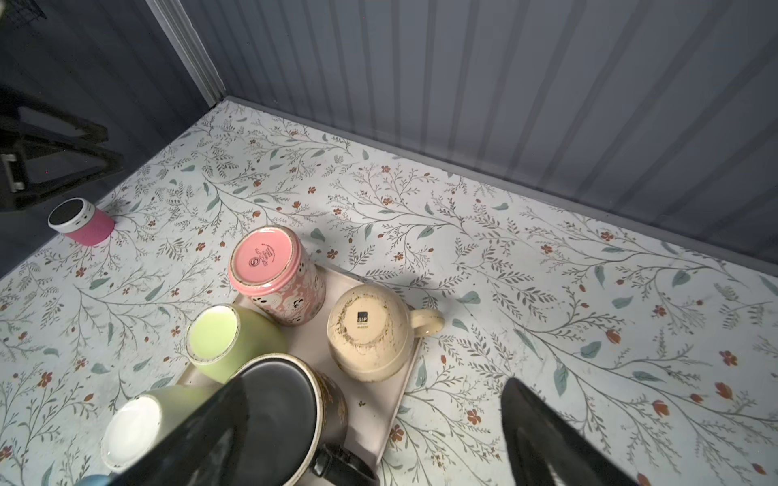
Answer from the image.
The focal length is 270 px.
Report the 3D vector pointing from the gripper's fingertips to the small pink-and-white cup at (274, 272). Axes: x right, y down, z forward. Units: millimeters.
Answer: (-111, -17, 198)
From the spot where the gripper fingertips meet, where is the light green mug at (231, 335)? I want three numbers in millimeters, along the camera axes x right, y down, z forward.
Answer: (-150, 41, 183)
